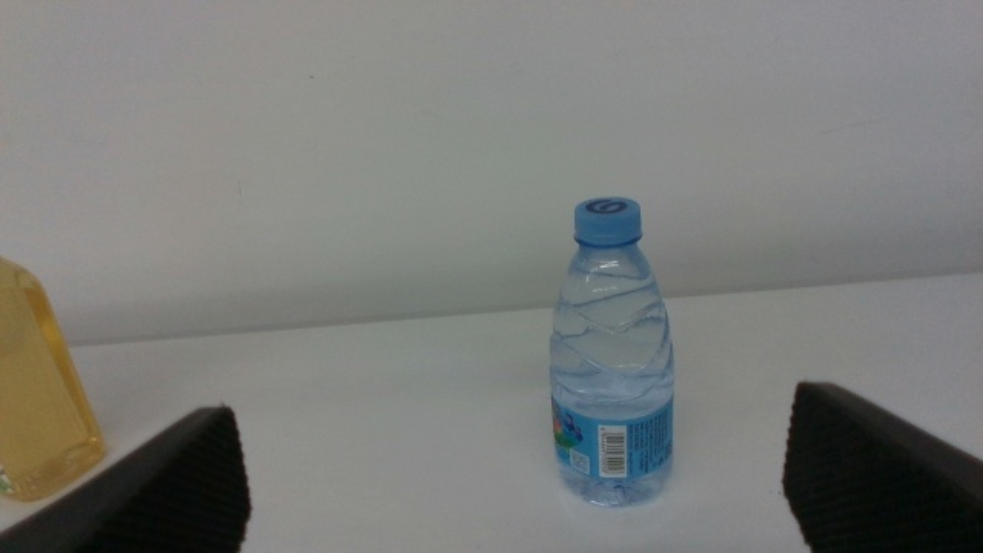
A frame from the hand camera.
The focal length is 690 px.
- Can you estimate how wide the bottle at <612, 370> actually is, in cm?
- Just about 5.9 cm.
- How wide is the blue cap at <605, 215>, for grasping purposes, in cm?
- About 2.9 cm, judging by the image.
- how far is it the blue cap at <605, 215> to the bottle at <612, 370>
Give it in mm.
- Somewhere around 75 mm.
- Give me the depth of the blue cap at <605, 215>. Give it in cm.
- Looks like 31.2 cm.
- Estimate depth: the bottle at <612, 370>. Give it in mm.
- I'd say 332 mm.
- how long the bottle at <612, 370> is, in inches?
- Estimated 6.4 in.
